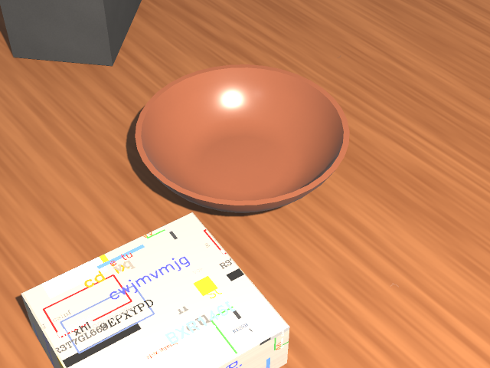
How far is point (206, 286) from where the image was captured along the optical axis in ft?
1.070

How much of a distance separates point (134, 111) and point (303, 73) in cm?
10.7

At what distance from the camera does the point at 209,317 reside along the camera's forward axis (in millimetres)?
315

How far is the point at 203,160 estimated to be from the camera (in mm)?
417

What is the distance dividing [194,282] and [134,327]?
0.033 metres

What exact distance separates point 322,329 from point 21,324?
0.443 feet

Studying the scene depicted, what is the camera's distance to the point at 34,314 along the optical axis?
1.038 ft

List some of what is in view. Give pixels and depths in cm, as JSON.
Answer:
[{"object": "box", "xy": [158, 307], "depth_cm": 31.8}]

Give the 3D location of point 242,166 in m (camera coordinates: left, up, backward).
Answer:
(0.001, 0.009, -0.414)

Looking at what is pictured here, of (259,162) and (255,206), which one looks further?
(259,162)

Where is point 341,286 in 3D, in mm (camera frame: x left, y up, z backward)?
(-45, -48, -362)

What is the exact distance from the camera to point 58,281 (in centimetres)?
32.8

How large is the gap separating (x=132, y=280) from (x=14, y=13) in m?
0.218

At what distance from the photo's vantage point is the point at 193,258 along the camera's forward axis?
0.337m

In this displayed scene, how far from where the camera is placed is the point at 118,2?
0.481 metres

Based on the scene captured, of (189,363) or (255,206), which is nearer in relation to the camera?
(189,363)

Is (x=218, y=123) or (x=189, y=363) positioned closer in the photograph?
(x=189, y=363)

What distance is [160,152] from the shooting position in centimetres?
40.6
